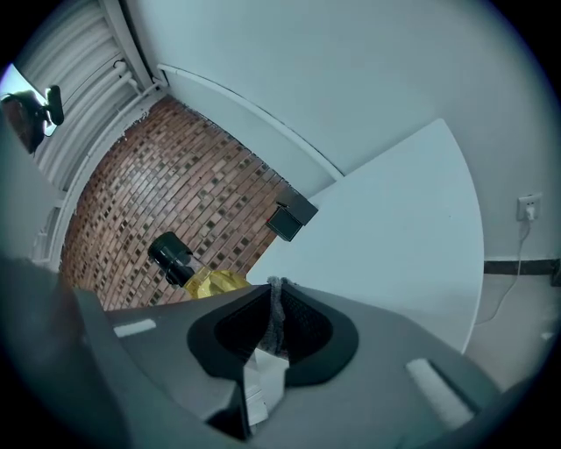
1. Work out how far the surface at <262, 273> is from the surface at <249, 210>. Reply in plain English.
The surface at <262, 273> and the surface at <249, 210> sit about 17.7 inches from each other.
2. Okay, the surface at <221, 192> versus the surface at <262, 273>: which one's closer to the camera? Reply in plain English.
Out of the surface at <221, 192> and the surface at <262, 273>, closest to the camera is the surface at <262, 273>.
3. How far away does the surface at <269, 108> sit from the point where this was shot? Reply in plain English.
From the lens, the surface at <269, 108> is about 18.0 inches away.
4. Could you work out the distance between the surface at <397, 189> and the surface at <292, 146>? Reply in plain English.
Taking depth into account, the surface at <397, 189> and the surface at <292, 146> are 20.1 inches apart.
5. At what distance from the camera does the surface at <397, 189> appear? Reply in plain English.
In camera coordinates, the surface at <397, 189> has a depth of 7.1 inches.
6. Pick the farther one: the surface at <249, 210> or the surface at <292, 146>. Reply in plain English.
In terms of distance to the camera, between the surface at <249, 210> and the surface at <292, 146> the larger belongs to the surface at <249, 210>.
